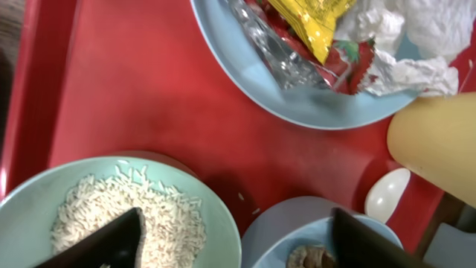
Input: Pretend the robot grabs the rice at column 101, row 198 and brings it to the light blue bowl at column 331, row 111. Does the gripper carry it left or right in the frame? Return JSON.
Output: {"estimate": "right"}
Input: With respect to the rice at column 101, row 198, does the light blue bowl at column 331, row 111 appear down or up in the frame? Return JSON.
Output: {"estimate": "up"}
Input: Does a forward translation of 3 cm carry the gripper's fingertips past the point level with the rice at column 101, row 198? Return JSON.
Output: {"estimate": false}
